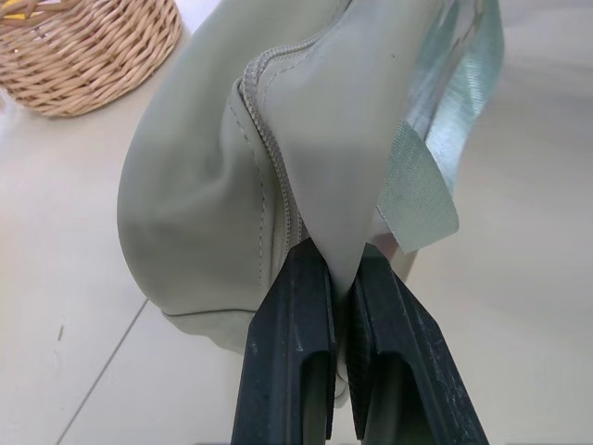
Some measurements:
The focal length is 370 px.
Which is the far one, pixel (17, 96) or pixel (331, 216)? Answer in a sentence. Pixel (17, 96) is further.
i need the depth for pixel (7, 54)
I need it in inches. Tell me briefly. Somewhere near 11.4 inches.
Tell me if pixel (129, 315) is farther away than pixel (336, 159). yes
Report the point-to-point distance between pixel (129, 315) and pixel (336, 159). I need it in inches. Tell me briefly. 8.0 inches
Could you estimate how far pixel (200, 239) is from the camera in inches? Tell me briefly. Depth: 4.1 inches.
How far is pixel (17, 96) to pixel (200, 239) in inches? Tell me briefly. Looks like 13.4 inches.
